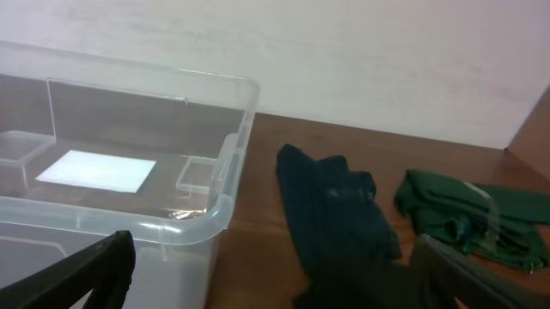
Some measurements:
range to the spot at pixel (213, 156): 424 mm
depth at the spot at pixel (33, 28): 545 mm
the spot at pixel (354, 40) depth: 526 mm
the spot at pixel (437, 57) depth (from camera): 543 mm
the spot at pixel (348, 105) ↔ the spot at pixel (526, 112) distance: 386 mm
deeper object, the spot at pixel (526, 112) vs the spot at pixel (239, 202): The spot at pixel (526, 112)
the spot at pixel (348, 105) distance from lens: 595 mm
